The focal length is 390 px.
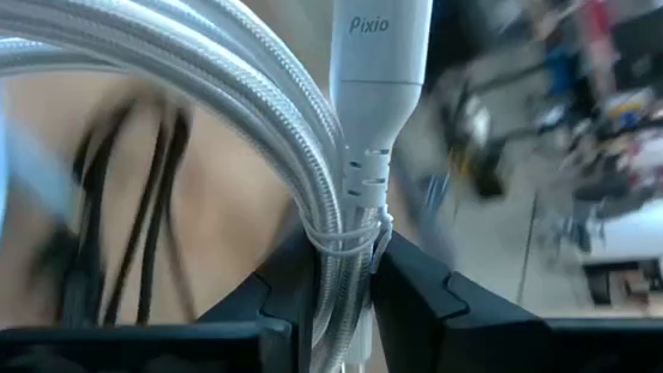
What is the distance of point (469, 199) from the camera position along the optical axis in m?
3.030

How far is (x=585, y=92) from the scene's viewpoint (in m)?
2.994

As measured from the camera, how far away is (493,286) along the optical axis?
9.746 ft

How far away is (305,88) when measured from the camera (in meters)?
0.078

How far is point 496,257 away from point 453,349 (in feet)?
11.244

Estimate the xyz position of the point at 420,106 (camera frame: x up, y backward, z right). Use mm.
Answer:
(557, -2721, 611)

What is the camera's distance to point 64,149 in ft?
0.654

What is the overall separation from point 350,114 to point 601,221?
199.94 inches

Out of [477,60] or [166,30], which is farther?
[477,60]

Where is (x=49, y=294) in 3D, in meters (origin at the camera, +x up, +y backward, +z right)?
(-0.052, -0.180, -0.136)

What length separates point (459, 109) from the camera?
2.999 meters

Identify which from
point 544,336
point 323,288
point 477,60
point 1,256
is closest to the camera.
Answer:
point 544,336

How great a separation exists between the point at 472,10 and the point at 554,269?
121.53 inches

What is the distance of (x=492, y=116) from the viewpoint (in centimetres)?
341.0

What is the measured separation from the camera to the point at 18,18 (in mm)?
57

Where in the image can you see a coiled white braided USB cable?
(169, 72)

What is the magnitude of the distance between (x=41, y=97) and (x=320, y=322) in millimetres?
201

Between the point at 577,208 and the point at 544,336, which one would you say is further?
the point at 577,208
